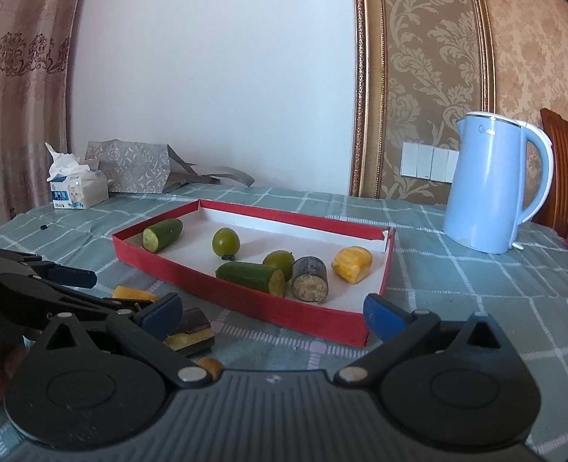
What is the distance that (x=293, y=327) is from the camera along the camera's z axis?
21.8 centimetres

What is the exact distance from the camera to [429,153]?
62.7 cm

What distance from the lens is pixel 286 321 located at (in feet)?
0.715

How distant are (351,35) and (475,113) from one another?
1.577 ft

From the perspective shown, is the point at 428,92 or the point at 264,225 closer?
the point at 264,225

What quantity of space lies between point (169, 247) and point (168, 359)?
315mm

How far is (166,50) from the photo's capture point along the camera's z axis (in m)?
0.751

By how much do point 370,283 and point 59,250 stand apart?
17.29 inches

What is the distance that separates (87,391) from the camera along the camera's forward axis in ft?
0.132

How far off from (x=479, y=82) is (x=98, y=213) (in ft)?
3.253

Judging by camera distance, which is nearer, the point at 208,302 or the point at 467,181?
the point at 208,302

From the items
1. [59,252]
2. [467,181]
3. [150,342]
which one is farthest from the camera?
[467,181]

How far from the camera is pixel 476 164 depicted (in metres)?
0.371

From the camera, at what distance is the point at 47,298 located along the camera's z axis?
0.110 metres

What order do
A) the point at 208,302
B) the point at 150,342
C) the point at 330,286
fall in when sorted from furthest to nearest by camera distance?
the point at 330,286, the point at 208,302, the point at 150,342

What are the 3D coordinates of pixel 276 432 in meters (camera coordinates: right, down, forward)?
(-0.001, 0.037, 0.040)

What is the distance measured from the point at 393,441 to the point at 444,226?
0.503 metres

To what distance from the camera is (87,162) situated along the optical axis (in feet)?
1.710

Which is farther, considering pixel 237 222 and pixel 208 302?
pixel 237 222

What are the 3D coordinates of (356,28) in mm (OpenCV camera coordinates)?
(194, -517, 548)

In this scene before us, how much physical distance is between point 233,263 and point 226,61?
0.748 meters

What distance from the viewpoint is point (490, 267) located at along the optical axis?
1.073 feet

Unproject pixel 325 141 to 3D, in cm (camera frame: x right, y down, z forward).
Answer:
(12.2, -26.3, 77.1)
